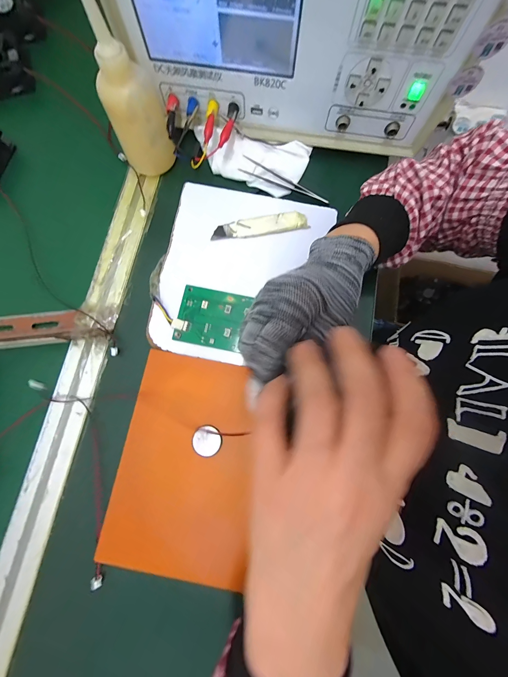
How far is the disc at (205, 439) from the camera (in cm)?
26.2
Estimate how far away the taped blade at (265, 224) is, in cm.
31.4
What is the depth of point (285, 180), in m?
0.329
